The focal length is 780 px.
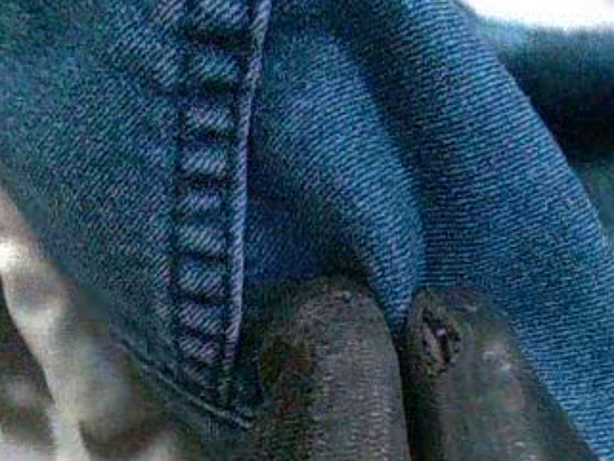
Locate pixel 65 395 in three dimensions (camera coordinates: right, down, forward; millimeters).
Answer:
(-46, 32, 150)

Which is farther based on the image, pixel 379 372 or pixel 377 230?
pixel 377 230

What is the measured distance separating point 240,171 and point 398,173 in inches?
0.84

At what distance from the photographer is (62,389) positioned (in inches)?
5.90

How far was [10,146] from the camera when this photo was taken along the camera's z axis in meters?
0.101

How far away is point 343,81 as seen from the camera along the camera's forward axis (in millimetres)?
100

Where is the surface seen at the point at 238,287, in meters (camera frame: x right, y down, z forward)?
(-0.009, 0.007, 0.099)

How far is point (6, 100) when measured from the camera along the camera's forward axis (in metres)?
0.099

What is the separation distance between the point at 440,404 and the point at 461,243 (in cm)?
3.8

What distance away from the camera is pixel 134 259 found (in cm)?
9.9

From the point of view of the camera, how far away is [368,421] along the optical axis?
6.6 cm

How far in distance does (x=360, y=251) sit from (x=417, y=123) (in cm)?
1.8

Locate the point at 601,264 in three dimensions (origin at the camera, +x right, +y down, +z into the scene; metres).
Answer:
(0.042, 0.005, 0.110)

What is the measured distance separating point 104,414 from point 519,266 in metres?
0.088

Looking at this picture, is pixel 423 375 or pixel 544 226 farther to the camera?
pixel 544 226

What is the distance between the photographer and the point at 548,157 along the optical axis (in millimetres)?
107

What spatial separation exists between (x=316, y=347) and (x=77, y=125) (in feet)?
0.136

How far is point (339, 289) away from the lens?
9.5 cm

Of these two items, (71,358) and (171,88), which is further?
(71,358)

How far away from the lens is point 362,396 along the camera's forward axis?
69 mm

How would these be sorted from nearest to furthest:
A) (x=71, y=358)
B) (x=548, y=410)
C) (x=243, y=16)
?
1. (x=548, y=410)
2. (x=243, y=16)
3. (x=71, y=358)

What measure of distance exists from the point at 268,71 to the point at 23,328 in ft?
0.248

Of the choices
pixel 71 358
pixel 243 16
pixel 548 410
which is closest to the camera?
pixel 548 410
